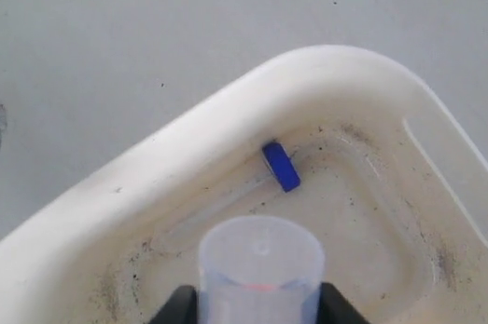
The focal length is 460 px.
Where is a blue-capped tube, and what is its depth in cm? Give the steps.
Position in the image: (278, 167)
Opposite edges: (267, 143), (294, 188)
Apparent size = sqrt((294 - 267)**2 + (188 - 143)**2) = 52 px
Physical size ~ 3.7 cm
Distance from the camera = focal length * physical size / apparent size = 460 * 3.7 / 52 = 32.7 cm
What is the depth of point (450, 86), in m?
0.319
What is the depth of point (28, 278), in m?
0.238
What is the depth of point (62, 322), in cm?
28.1
